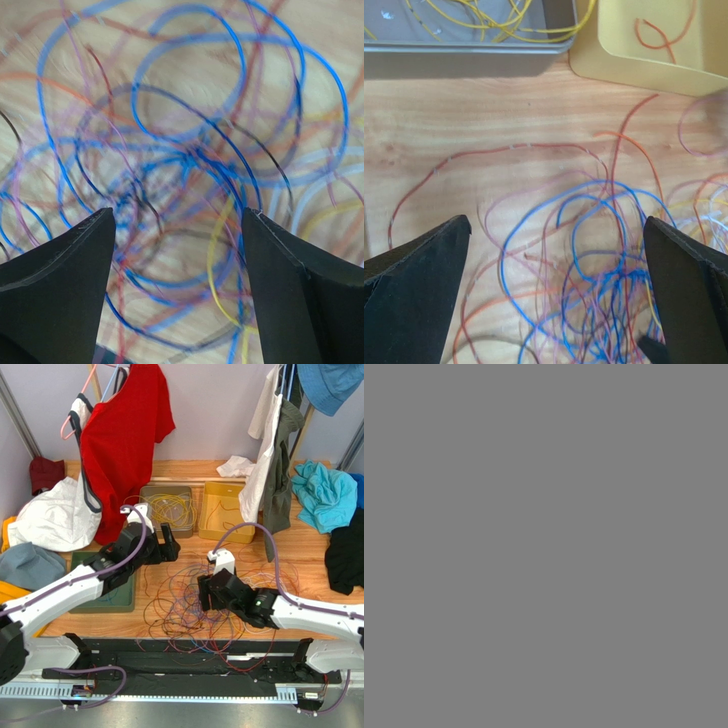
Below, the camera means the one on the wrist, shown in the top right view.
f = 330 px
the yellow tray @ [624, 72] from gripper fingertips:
0.21m.
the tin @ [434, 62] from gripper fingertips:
0.17m.
